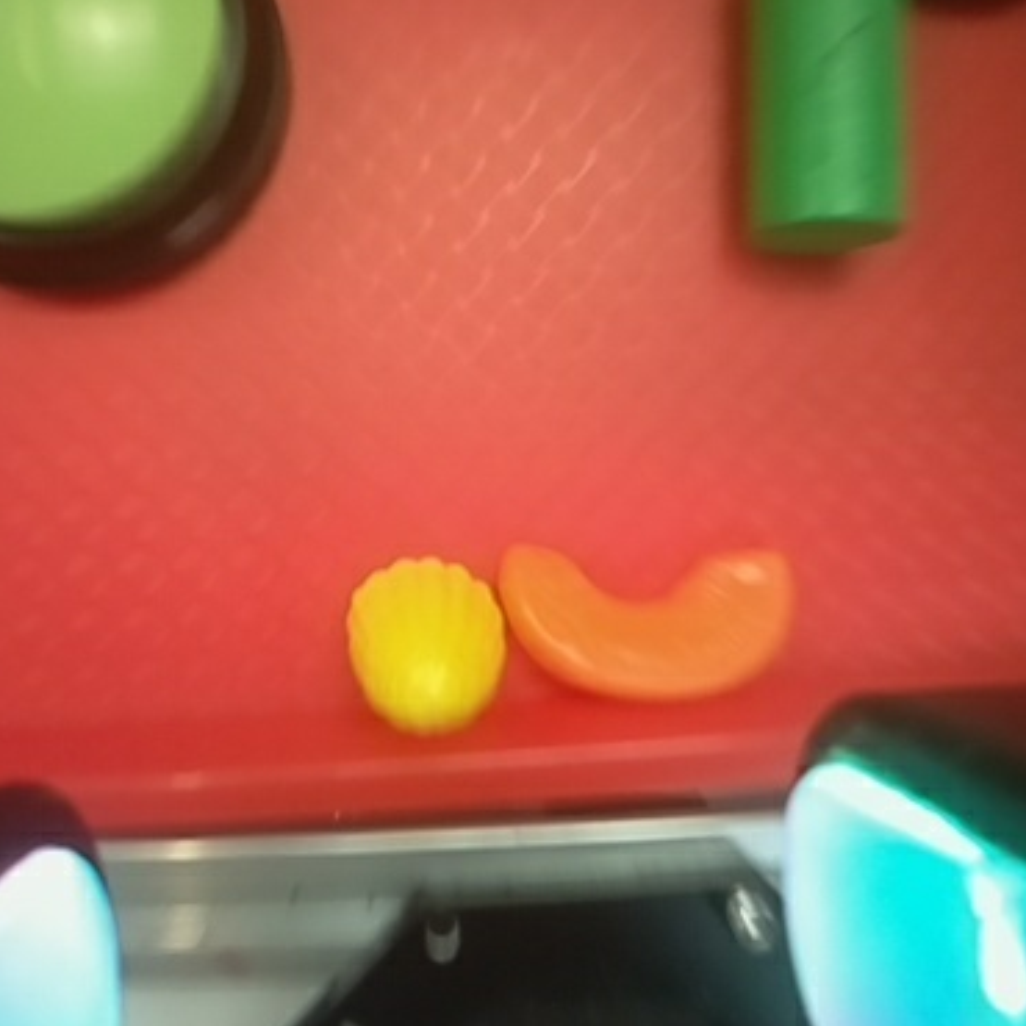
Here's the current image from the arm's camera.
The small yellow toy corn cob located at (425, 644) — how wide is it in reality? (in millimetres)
I'd say 29 mm.

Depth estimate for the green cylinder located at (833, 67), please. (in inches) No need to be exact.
Its depth is about 6 in.

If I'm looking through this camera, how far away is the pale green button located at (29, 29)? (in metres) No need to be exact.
0.15 m from the camera.

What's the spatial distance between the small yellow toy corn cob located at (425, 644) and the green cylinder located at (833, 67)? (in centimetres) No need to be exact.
Looks like 13 cm.

